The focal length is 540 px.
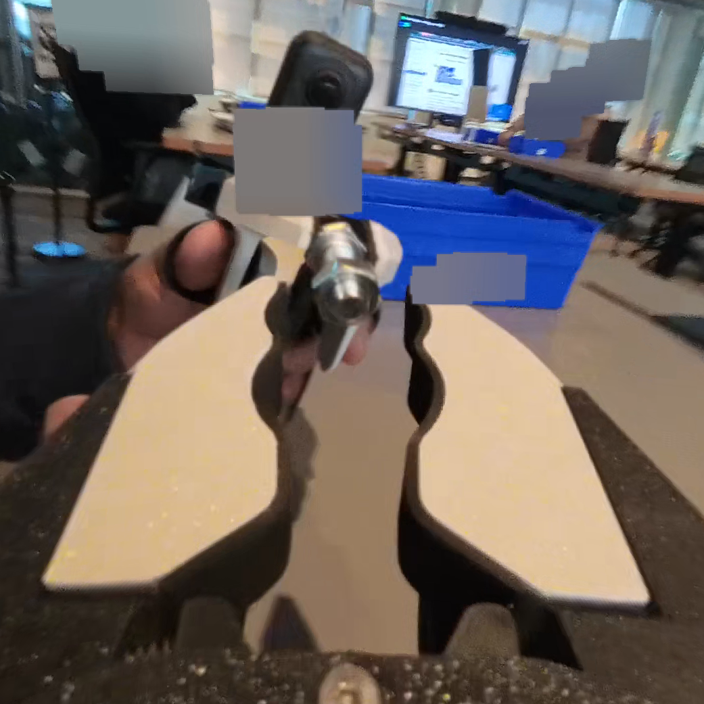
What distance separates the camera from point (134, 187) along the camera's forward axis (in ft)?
6.025

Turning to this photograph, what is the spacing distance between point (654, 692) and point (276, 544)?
1.80 inches

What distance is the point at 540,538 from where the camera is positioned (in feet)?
0.234

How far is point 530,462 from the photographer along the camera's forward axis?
0.082m

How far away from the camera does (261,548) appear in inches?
2.85

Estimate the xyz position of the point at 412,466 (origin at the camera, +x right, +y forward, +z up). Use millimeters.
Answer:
(9, 80, -16)

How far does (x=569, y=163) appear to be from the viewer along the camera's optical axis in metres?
2.968

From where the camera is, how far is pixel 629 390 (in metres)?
0.455

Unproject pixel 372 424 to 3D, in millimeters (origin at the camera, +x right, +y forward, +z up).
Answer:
(14, 359, -46)

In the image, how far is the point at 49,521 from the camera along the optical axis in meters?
0.070

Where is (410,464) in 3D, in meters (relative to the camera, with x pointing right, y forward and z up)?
(0.009, 0.080, -0.016)

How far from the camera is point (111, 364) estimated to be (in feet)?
0.953

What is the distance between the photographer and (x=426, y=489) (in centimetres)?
7.7
